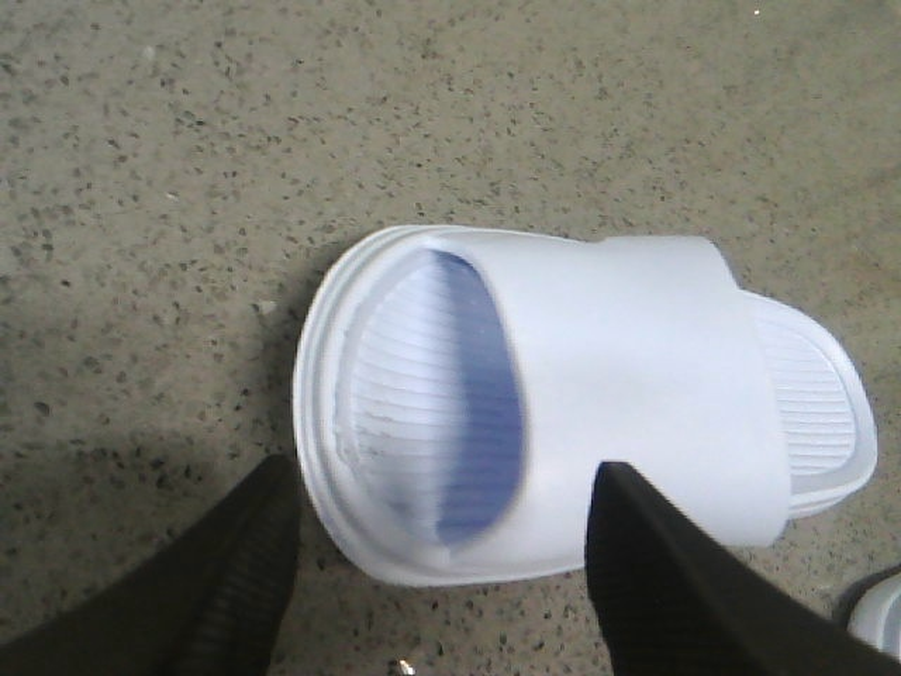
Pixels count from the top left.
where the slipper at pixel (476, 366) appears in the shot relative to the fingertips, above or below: above
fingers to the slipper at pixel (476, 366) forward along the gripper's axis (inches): 2.4
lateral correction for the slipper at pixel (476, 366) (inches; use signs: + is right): 0.3
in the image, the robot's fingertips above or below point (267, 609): above
